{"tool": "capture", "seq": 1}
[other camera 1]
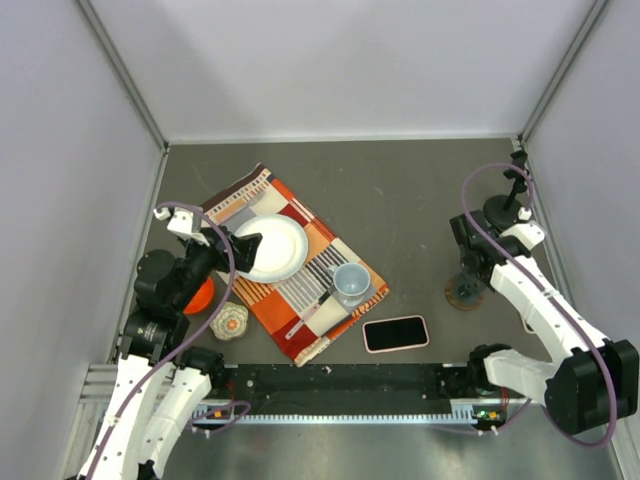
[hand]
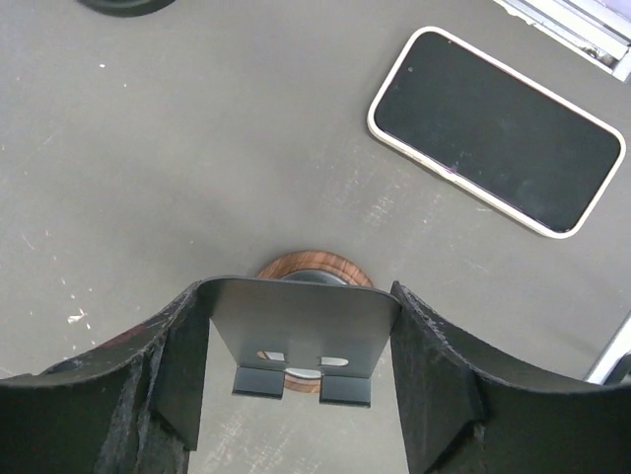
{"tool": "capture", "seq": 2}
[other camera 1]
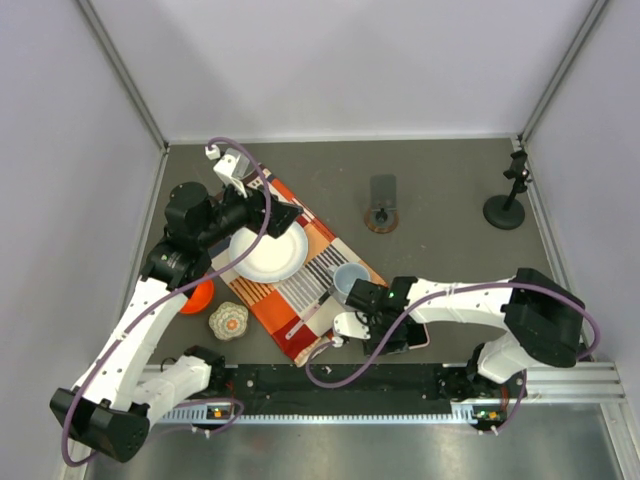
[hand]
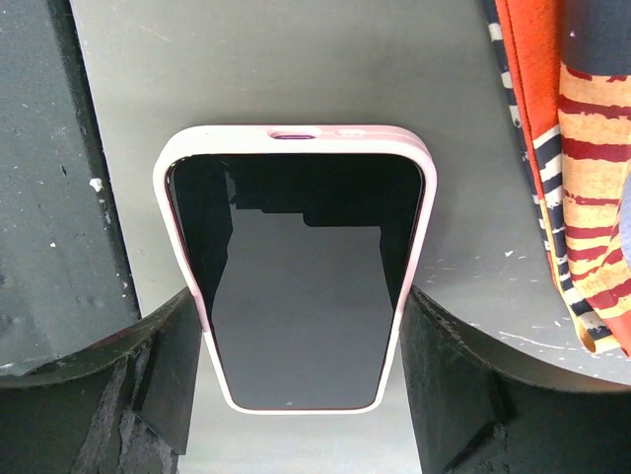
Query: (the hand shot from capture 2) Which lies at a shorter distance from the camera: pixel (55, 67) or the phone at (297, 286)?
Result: Looking at pixel (55, 67) and the phone at (297, 286), what sits nearer the lens is pixel (55, 67).
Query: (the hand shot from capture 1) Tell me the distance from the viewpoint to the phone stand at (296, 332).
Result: Judging by eye, the phone stand at (296, 332) is 14.0 centimeters from the camera.
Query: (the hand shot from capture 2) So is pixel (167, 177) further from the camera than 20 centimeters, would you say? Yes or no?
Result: no
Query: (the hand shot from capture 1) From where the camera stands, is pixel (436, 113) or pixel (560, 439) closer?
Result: Between pixel (436, 113) and pixel (560, 439), the one that comes first in depth is pixel (560, 439).
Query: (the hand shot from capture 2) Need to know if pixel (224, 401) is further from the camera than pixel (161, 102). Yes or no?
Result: yes
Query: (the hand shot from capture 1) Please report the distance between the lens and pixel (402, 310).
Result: Relative to the camera, pixel (402, 310) sits at a depth of 12.2 centimeters.
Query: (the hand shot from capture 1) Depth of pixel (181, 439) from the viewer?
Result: Seen from the camera, pixel (181, 439) lies at a depth of 9.7 centimeters.
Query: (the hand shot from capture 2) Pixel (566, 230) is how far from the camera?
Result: The camera sees pixel (566, 230) at a depth of 11.8 centimeters.
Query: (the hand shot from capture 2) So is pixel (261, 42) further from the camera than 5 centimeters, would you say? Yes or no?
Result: yes
